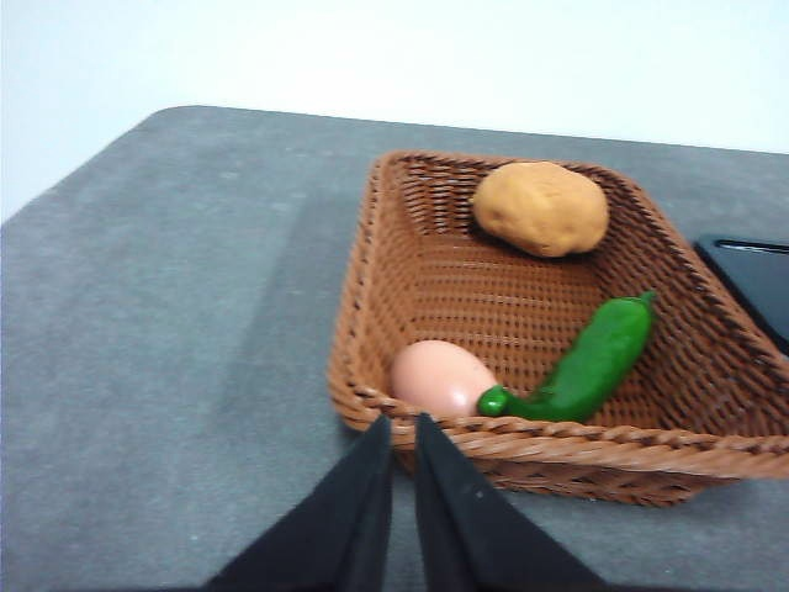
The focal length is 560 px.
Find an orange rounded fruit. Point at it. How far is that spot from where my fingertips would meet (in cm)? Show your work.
Where the fingertips would meet: at (408, 431), depth ≈ 12.3 cm
Orange rounded fruit: at (541, 207), depth ≈ 37.4 cm
Ahead = object depth - fingertip depth = 37.4 - 12.3 = 25.1 cm
Right of the fingertips ≈ 9.1 cm
Down from the fingertips ≈ -8.9 cm
Total distance = √(ahead² + right² + down²) = √(25.1² + 9.1² + (-8.9)²) = 28.1 cm
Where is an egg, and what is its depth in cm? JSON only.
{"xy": [440, 376], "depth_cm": 24.5}
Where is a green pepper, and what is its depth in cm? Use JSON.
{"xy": [592, 360], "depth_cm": 27.6}
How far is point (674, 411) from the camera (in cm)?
27.9
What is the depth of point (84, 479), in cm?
24.1
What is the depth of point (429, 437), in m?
0.108
